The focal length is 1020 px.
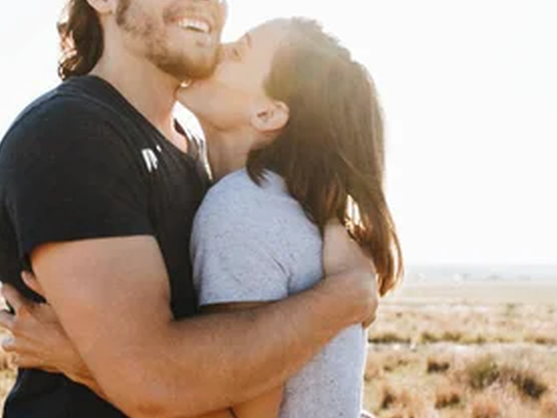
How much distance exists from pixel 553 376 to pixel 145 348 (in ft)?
53.4

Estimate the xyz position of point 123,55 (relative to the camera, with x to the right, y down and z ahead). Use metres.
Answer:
(-0.51, -0.50, 3.28)

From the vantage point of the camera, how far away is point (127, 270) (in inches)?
96.4

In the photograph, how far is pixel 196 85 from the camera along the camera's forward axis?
3576mm

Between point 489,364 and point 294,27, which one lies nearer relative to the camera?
point 294,27

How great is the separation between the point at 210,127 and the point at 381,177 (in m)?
0.73

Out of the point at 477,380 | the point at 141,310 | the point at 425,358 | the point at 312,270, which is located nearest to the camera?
the point at 141,310

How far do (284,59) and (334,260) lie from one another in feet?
2.58

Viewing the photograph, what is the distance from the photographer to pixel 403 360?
70.0 feet

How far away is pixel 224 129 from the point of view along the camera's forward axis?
11.8ft

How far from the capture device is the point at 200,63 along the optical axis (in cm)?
334

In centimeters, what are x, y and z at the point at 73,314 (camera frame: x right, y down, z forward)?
(-50, 26, 248)

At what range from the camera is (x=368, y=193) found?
3154 millimetres

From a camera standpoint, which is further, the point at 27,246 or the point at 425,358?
the point at 425,358

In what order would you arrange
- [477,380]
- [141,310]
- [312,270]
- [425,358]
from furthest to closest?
[425,358] > [477,380] > [312,270] > [141,310]

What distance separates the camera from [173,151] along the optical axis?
10.1 feet

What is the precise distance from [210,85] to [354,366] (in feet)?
3.79

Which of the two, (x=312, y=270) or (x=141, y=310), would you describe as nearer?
(x=141, y=310)

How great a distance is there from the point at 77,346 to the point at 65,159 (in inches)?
18.3

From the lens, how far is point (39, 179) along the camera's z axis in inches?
97.1

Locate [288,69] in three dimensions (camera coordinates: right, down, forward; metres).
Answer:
(0.03, -0.46, 3.35)

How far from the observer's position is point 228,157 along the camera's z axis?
3.56 m

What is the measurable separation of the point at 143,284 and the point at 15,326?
1.59 ft
